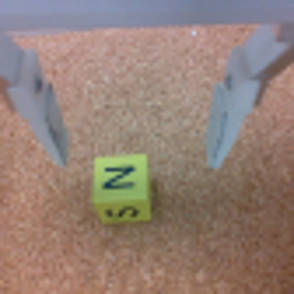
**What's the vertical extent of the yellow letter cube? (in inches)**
1.4 inches.

